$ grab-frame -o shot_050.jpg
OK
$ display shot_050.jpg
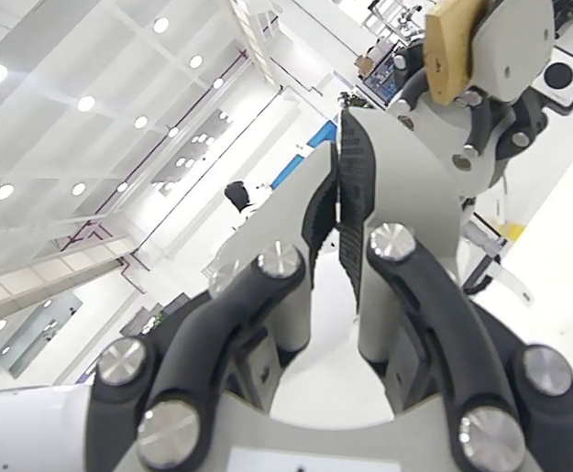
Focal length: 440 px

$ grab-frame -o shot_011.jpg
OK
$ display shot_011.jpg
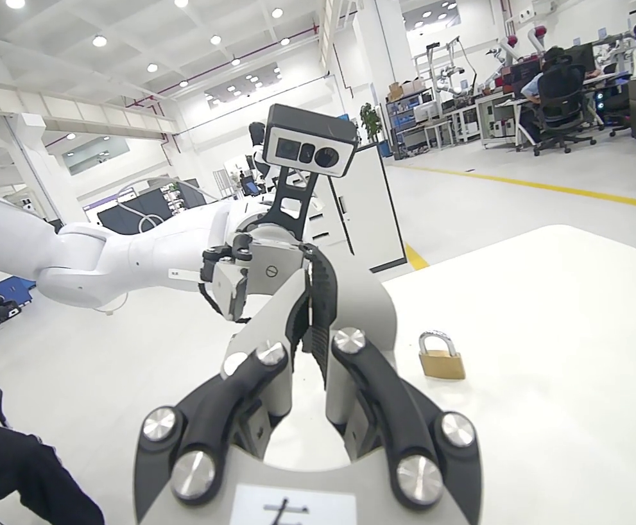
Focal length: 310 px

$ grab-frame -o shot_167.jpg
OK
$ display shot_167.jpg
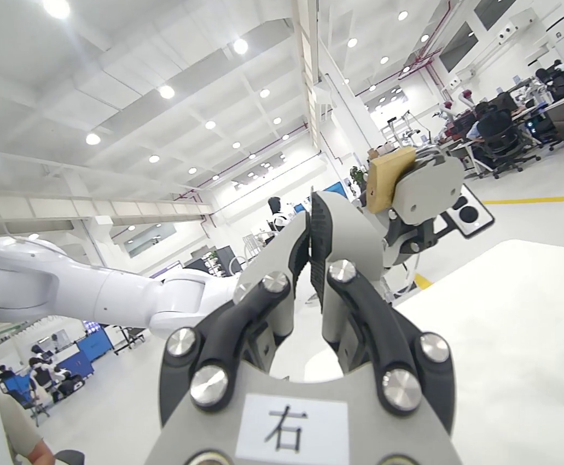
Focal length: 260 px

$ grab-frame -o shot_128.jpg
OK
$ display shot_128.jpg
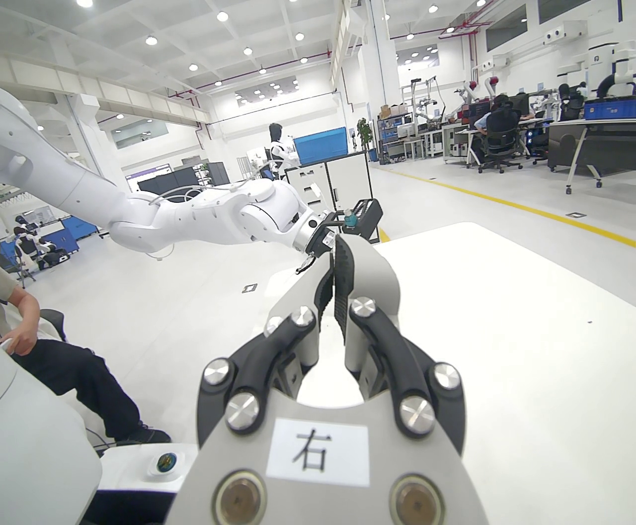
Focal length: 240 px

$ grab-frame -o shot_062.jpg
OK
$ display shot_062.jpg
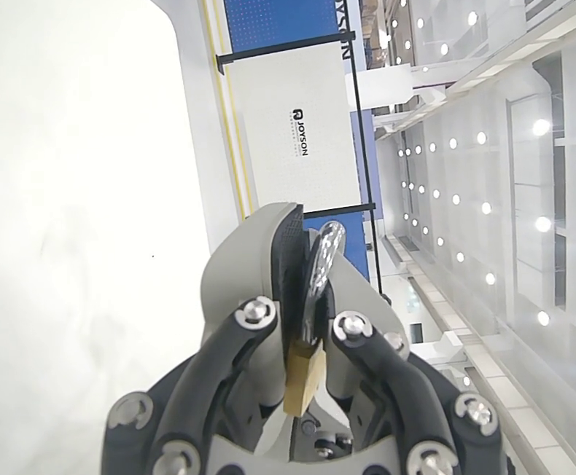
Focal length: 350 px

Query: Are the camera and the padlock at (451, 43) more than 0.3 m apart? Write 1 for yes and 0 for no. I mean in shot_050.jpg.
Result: 0
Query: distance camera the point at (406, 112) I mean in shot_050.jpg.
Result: about 0.23 m
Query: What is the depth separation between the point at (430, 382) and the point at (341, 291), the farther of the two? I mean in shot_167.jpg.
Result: about 0.02 m
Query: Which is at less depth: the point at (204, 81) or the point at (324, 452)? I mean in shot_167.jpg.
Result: the point at (324, 452)
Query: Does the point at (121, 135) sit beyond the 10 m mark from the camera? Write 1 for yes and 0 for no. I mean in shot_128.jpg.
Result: 0
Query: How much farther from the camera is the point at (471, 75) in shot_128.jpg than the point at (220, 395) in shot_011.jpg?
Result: 6.05 m
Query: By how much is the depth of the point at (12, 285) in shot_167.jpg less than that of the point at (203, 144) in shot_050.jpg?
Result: 6.48 m
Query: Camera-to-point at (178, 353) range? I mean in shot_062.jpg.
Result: about 0.48 m
